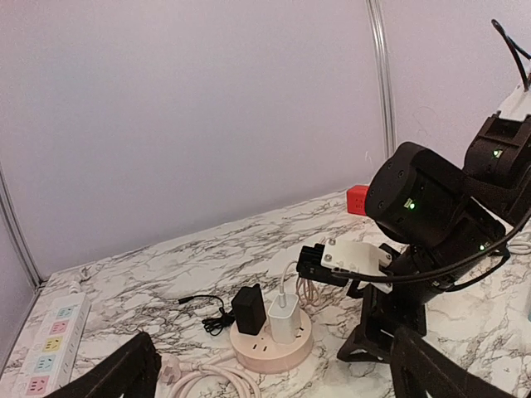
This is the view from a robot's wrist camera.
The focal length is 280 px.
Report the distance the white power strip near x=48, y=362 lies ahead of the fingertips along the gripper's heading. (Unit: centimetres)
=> 8.1 centimetres
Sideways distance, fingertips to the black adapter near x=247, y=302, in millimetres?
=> 27 millimetres left
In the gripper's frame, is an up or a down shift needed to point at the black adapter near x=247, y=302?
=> Down
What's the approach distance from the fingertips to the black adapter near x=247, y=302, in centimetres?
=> 16.3 centimetres
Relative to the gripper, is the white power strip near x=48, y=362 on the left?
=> Yes
